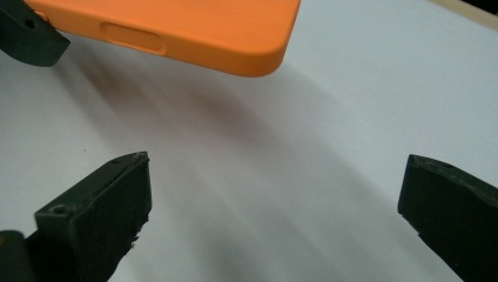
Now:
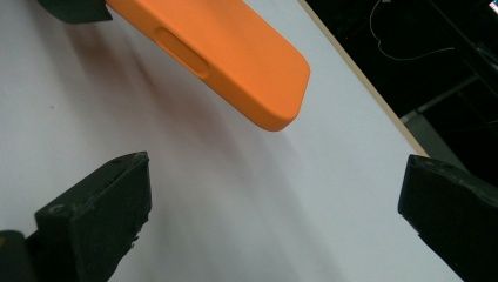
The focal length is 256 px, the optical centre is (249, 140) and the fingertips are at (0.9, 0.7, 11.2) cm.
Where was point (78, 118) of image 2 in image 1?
[109, 150]
